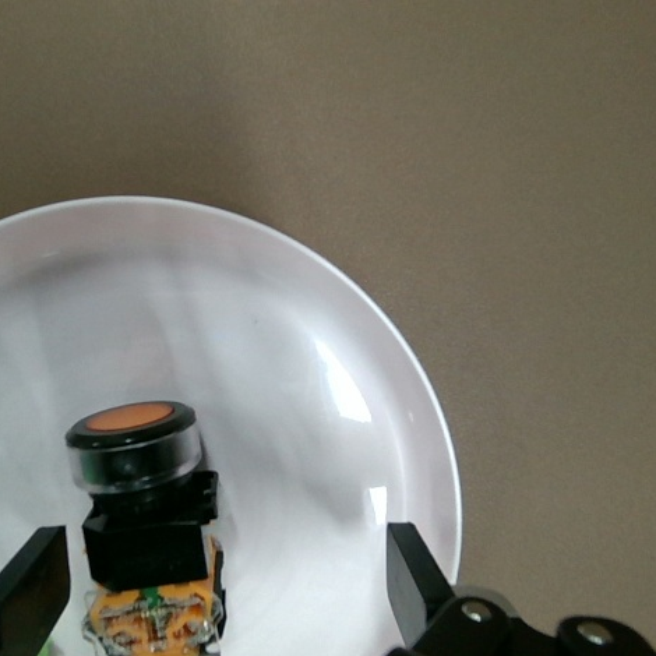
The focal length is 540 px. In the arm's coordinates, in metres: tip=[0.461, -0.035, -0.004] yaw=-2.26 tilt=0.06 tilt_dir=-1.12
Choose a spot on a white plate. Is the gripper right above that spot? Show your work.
White plate: pixel (69, 310)
Going straight down, the gripper lands at: (227, 533)
Offset right in the picture: about -0.043 m
Offset up in the picture: about 0.068 m
Picture right, in the arm's axes = (cos(yaw), sin(yaw)) = (cos(-2.26), sin(-2.26)) = (-0.636, -0.772)
Picture up, in the arm's axes = (-sin(yaw), cos(yaw)) = (0.772, -0.636)
Move = offset right * picture right + offset up * picture up = -0.043 * (-0.636, -0.772) + 0.068 * (0.772, -0.636) = (0.080, -0.010) m
Target = tip + move = (0.461, -0.035) + (0.080, -0.010) = (0.541, -0.045) m
Length of the move = sqrt(0.080^2 + (-0.010)^2) = 0.081 m
Lined up (within 0.02 m)? 0.081 >= 0.02, so no
